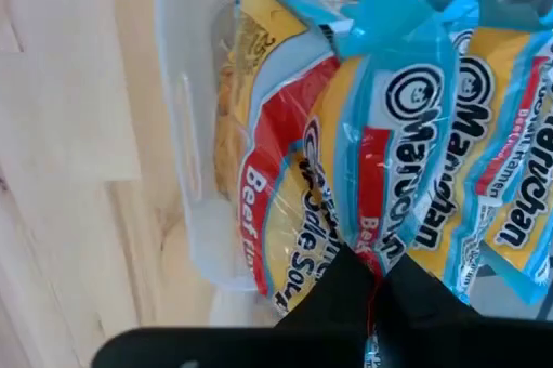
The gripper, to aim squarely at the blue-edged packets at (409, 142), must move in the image up.
